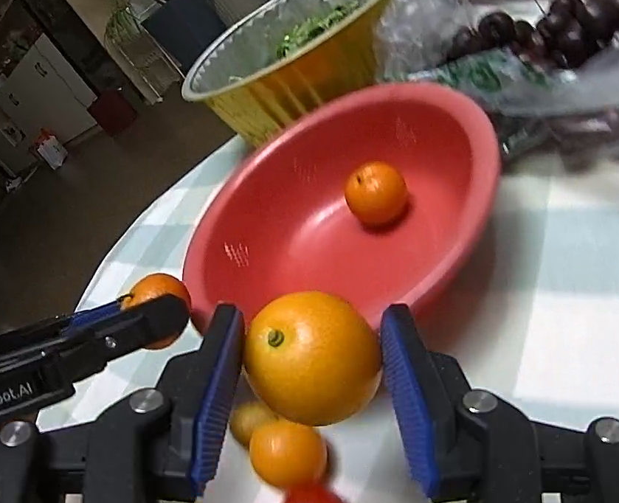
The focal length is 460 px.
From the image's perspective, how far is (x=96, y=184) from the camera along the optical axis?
8.350ft

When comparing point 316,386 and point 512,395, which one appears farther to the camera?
point 512,395

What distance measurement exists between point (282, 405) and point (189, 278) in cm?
16.8

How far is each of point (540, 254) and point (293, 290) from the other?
15.5cm

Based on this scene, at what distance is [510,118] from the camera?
0.23m

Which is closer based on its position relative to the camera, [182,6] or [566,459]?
[566,459]

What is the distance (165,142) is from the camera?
7.459 feet

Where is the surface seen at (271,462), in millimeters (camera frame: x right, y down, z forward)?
(-17, 96, 189)

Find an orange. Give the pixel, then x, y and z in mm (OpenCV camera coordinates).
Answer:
[313,367], at (1, 29, 112)

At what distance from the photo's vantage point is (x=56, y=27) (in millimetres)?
2719

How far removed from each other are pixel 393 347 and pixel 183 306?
0.12 meters

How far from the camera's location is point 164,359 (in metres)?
0.32

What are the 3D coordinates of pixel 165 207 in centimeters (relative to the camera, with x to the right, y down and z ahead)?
(-16.2, -4.7, 49.2)

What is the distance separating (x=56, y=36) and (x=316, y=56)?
348.9 cm

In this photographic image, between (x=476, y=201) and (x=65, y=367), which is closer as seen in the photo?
(x=65, y=367)

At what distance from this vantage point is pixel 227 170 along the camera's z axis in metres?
0.47

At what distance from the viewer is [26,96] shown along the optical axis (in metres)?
3.51

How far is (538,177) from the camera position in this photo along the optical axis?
242mm
